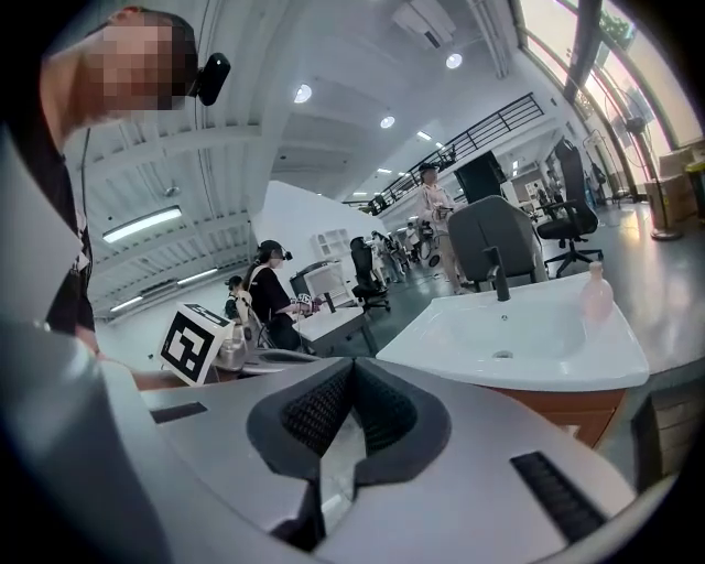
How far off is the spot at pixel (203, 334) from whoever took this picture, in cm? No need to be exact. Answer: Along the camera's viewing axis, the spot at pixel (203, 334) is 12 centimetres out.
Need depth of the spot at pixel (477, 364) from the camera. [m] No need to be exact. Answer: In camera coordinates, the spot at pixel (477, 364) has a depth of 0.28 metres.
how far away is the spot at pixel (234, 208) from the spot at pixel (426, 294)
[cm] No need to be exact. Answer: Going straight from the spot at pixel (426, 294) to the spot at pixel (234, 208) covers 369 centimetres.
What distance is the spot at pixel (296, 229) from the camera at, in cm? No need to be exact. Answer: The range from the camera to the spot at pixel (296, 229) is 359 centimetres.
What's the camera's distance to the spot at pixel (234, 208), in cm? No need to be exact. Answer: The spot at pixel (234, 208) lies at roughly 261 centimetres from the camera.
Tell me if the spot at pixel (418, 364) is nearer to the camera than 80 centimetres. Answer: Yes
